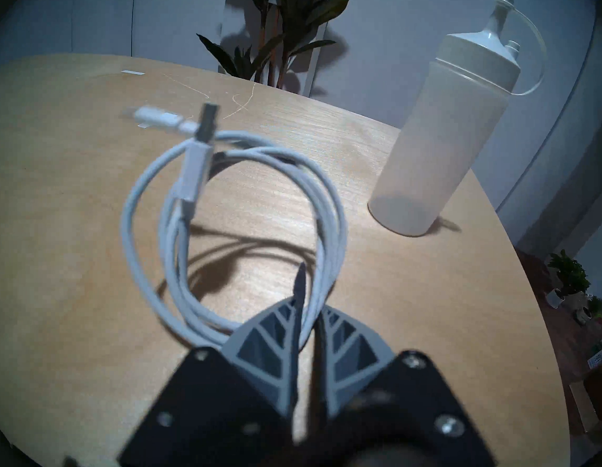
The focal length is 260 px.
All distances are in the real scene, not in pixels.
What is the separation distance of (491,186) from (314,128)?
150.6cm

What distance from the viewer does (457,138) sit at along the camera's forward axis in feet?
0.432

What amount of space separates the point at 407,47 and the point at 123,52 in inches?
70.38

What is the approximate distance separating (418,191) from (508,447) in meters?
0.145

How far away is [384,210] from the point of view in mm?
179

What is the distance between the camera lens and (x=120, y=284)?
10.9cm

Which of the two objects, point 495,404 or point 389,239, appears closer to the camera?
point 495,404

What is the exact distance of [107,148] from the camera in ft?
0.608

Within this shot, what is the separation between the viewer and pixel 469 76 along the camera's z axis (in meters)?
0.113

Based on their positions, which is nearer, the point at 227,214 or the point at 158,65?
the point at 227,214

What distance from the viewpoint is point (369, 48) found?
126.5 cm

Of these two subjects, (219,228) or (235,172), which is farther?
(235,172)

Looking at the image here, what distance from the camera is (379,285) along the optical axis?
0.465ft

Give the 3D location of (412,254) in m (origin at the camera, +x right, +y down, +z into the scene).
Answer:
(0.075, 0.014, 0.167)

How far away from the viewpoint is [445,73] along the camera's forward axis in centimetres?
12.2

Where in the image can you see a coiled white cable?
[193,172]

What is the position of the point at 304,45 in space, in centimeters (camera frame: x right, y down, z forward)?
(1.5, -87.9, 111.8)

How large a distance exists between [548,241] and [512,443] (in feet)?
7.655
